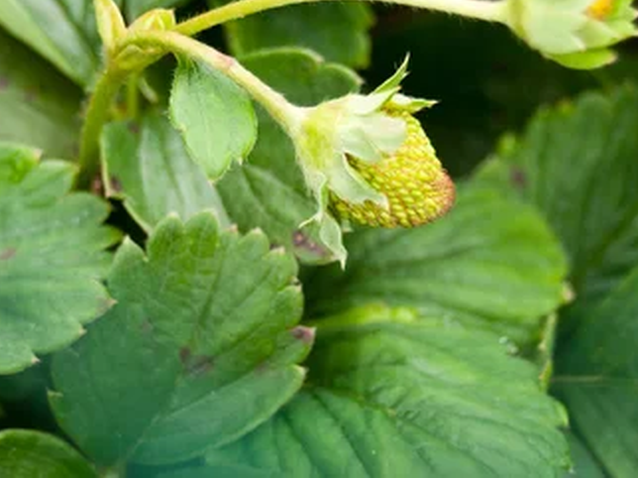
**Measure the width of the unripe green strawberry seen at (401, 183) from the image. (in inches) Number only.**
0.5

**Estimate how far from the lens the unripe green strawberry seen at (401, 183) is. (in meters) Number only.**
0.236

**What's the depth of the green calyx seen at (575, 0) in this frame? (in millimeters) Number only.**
229

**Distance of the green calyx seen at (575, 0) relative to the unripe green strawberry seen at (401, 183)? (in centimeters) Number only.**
3.3

